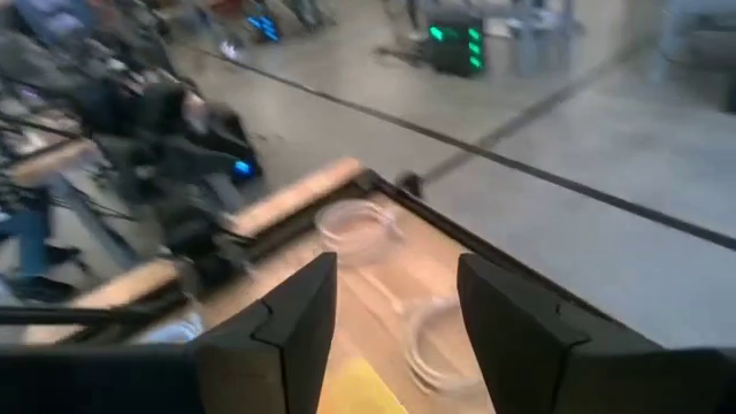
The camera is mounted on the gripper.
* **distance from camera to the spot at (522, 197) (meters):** 1.96
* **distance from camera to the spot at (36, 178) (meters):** 1.52
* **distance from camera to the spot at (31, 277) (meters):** 1.75
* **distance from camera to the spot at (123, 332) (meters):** 0.62
